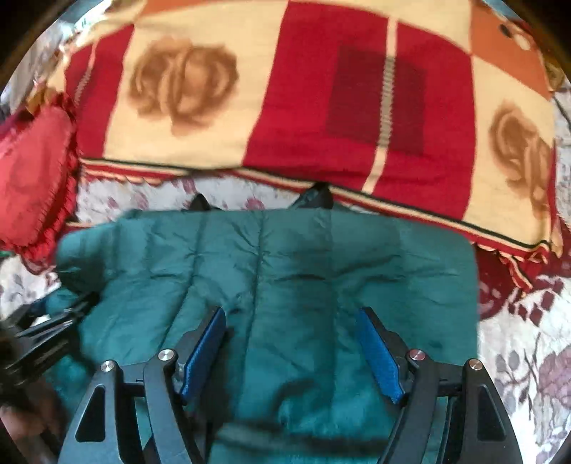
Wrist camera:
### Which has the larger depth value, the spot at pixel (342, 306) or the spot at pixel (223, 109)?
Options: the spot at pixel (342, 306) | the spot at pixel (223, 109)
the spot at pixel (223, 109)

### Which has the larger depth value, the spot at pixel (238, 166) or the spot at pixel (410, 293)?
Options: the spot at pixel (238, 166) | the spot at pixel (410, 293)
the spot at pixel (238, 166)

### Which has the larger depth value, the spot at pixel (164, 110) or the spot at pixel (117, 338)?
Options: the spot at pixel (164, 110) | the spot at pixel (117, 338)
the spot at pixel (164, 110)

